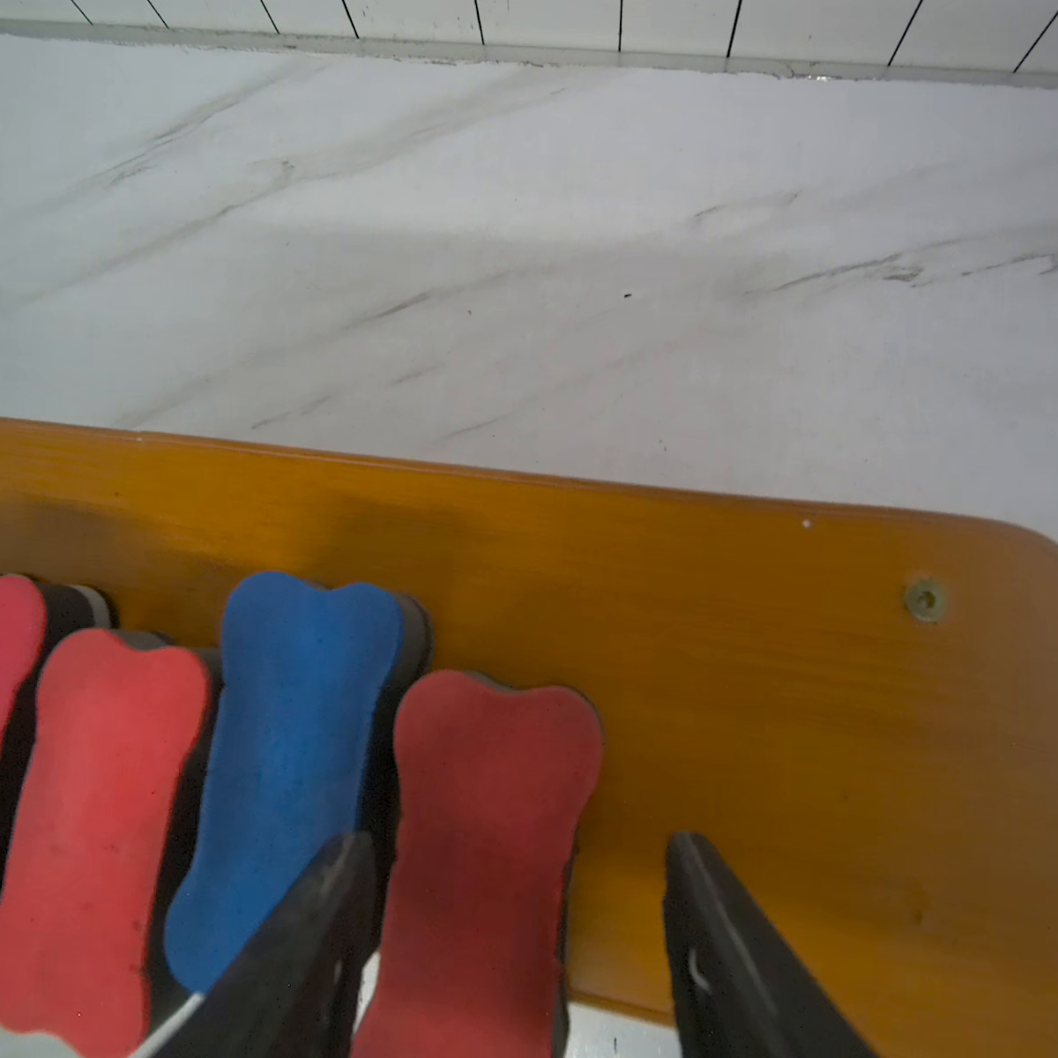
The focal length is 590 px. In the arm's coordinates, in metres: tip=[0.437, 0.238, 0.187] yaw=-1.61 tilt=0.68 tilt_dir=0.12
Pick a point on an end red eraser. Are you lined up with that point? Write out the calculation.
End red eraser: at (488, 777)
Where the gripper would land, going straight down: (523, 858)
Offset right in the image ~ -0.007 m
Offset up in the image ~ 0.013 m
Image right, in the arm's axes = (cos(yaw), sin(yaw)) = (cos(-1.61), sin(-1.61)) = (-0.039, -0.999)
Image up, in the arm's axes = (-sin(yaw), cos(yaw)) = (0.999, -0.039)
Move = offset right * image right + offset up * image up = -0.007 * (-0.039, -0.999) + 0.013 * (0.999, -0.039) = (0.013, 0.006) m
Goal = tip + move = (0.437, 0.238) + (0.013, 0.006) = (0.450, 0.244) m
Distance to move = sqrt(0.013**2 + 0.006**2) = 0.014 m
Lined up (within 0.02 m)? 0.014 < 0.02, so yes
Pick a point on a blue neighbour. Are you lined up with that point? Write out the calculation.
Blue neighbour: at (296, 732)
Where the gripper would land, going straight down: (523, 858)
Offset right in the image ~ -0.044 m
Offset up in the image ~ 0.018 m
Image right, in the arm's axes = (cos(yaw), sin(yaw)) = (cos(-1.61), sin(-1.61)) = (-0.039, -0.999)
Image up, in the arm's axes = (-sin(yaw), cos(yaw)) = (0.999, -0.039)
Move = offset right * image right + offset up * image up = -0.044 * (-0.039, -0.999) + 0.018 * (0.999, -0.039) = (0.020, 0.043) m
Goal = tip + move = (0.437, 0.238) + (0.020, 0.043) = (0.457, 0.281) m
Distance to move = sqrt(0.020**2 + 0.043**2) = 0.047 m
Lined up (within 0.02 m)? 0.047 >= 0.02, so no
